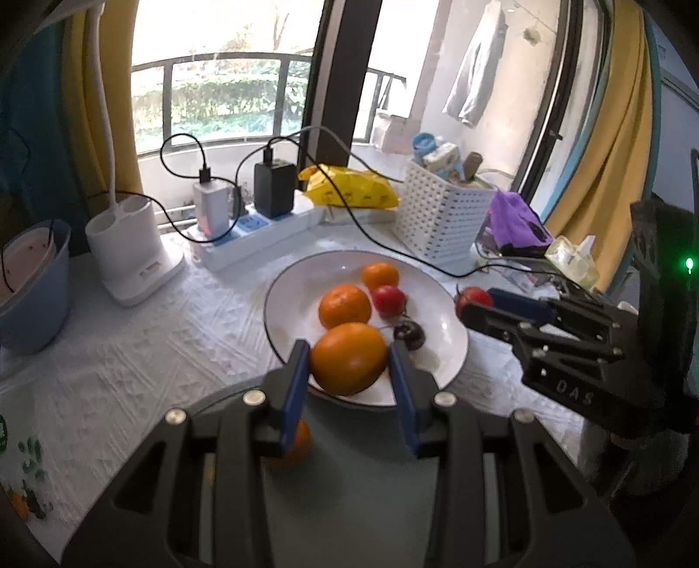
If the small red fruit near (474, 294) and the large orange near (348, 359) swapped places, would the small red fruit near (474, 294) end up farther from the camera than it is now?
a) no b) yes
a

If the arm picks up the large orange near (348, 359) and sets it down on the small red fruit near (474, 294), is its sideways motion in the image leftward?
a) no b) yes
a

With the camera turning leftward, would whatever is at the centre of the current view leave the shot later or earlier than the small red fruit near (474, 294)?
a) earlier b) later
b

